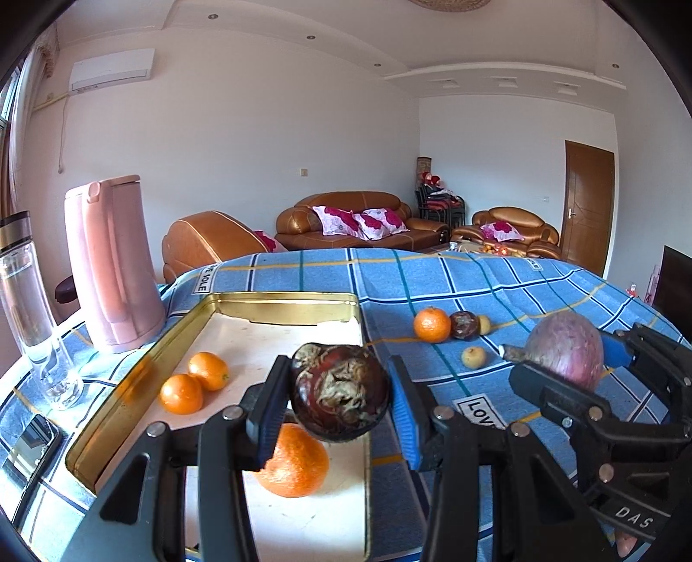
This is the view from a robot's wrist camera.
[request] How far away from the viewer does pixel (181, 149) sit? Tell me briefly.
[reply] Roughly 1.772 meters.
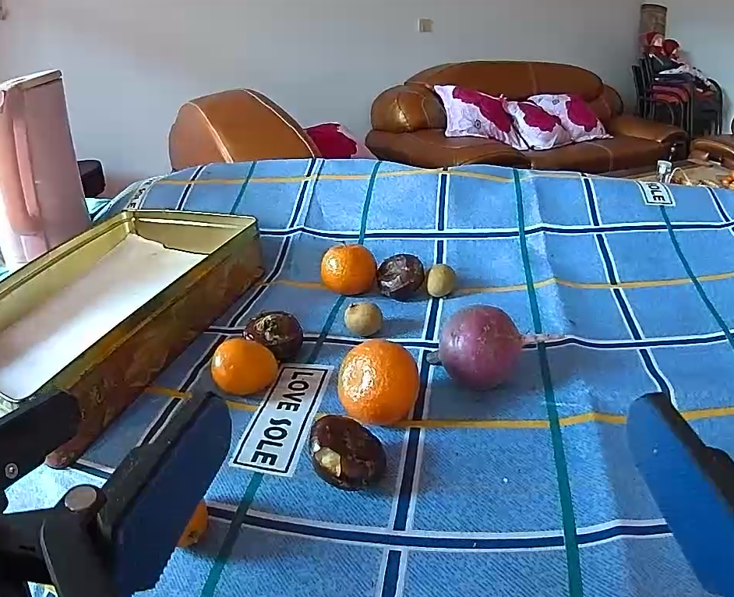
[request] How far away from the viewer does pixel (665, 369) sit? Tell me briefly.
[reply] Roughly 0.276 meters.
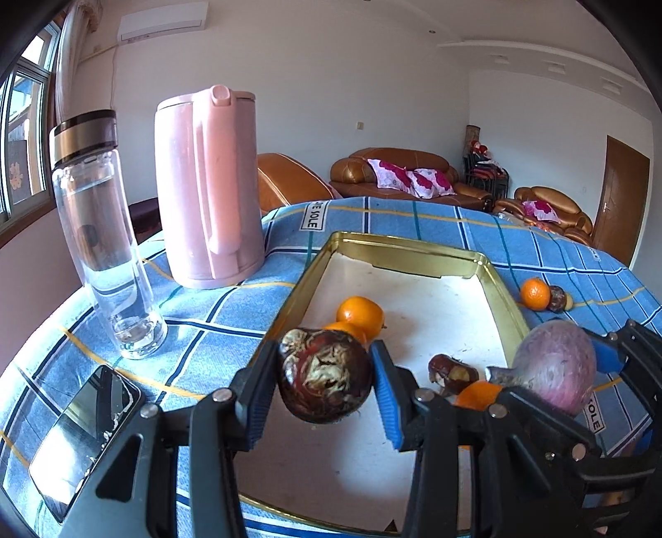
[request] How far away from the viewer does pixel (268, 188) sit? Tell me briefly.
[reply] Roughly 1.145 meters.
